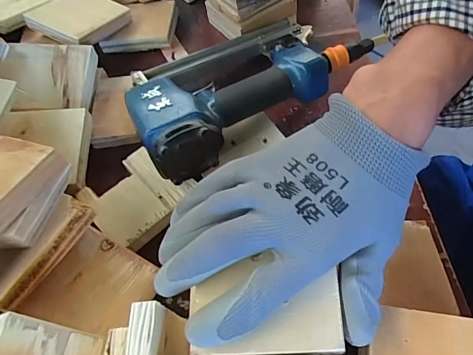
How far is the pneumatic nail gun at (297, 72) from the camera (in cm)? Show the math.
Edge pixels: (164, 179), (371, 39)
Actual size: about 26.6 cm
Size in the image = sqrt((371 - 164)^2 + (179 - 39)^2) = 250 px
Focal length: about 360 px
Distance from the camera = focal length * actual size / size in the image = 360 * 26.6 / 250 = 38.3 cm
